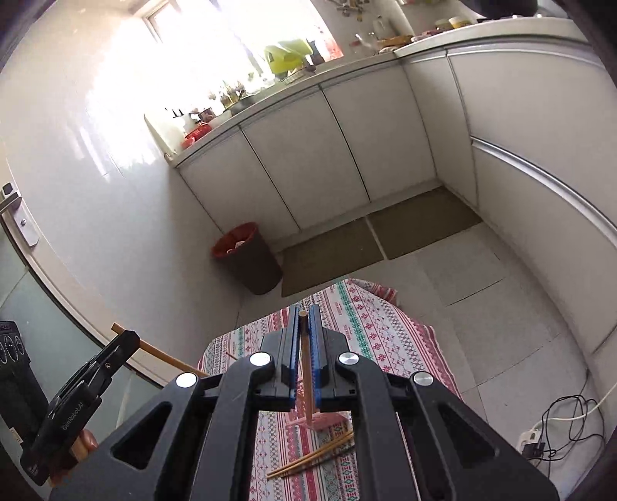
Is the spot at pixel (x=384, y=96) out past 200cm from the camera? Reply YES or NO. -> NO.
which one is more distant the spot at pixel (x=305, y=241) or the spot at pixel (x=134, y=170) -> The spot at pixel (x=305, y=241).
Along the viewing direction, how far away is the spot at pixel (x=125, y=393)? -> 36.5cm.
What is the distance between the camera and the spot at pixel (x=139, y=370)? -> 42.9cm.
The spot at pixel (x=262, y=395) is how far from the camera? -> 6.5cm.
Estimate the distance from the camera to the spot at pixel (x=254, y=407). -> 6.2cm.
